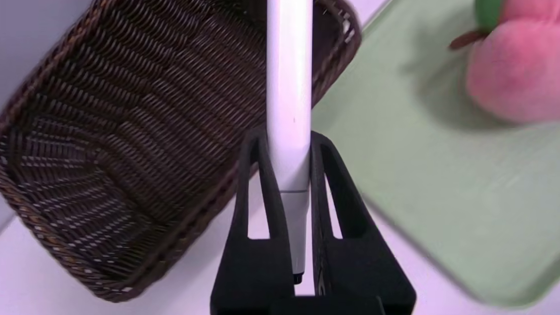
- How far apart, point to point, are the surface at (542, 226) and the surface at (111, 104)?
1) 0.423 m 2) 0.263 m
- 1
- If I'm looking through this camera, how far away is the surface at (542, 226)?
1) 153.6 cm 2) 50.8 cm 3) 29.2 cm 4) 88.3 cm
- 3
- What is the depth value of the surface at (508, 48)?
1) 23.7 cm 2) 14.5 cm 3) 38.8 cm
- 1
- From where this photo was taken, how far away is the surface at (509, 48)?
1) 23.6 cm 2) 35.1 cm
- 1
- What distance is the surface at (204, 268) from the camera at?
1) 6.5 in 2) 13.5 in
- 2
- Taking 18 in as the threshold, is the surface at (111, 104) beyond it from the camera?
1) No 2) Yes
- 1
